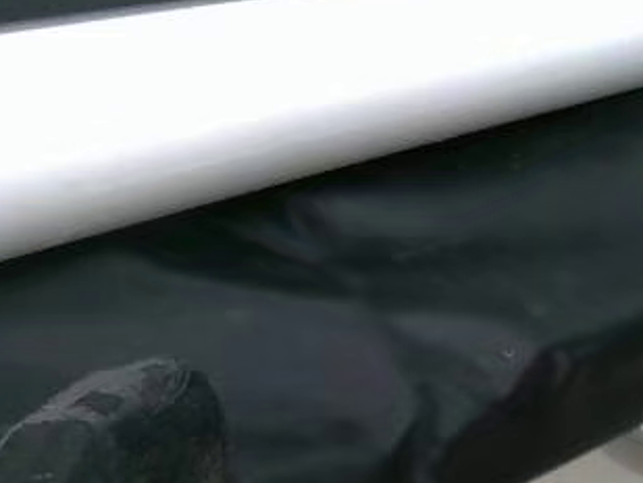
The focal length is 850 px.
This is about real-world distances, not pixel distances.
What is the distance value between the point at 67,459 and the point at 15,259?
0.065 m

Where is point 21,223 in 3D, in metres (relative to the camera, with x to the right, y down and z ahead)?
(-0.041, -0.002, 0.123)

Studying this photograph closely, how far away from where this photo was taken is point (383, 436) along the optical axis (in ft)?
0.390

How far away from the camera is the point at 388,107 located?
5.69 inches

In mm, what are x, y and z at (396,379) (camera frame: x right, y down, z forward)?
(11, 21, 125)

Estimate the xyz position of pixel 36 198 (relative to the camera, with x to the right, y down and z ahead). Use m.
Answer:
(-0.039, -0.006, 0.122)

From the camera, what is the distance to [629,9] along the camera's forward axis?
6.54 inches

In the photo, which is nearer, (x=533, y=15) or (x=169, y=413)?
(x=169, y=413)

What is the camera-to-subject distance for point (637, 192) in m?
0.156

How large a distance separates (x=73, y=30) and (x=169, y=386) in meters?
0.064

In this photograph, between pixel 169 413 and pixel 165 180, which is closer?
pixel 169 413

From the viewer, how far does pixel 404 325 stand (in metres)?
0.133

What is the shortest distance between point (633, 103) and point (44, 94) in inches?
4.54

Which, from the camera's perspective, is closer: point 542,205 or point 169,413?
point 169,413

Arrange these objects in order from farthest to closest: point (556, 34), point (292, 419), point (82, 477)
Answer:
point (556, 34), point (292, 419), point (82, 477)

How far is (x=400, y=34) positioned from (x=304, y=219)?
3.6 centimetres

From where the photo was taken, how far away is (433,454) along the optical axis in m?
0.121

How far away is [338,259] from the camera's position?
140 millimetres

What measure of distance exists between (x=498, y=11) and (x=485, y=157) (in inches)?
1.02

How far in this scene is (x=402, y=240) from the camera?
14.3cm

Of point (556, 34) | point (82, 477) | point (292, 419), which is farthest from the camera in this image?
point (556, 34)

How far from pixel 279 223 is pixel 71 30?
42 mm

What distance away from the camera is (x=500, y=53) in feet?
0.501
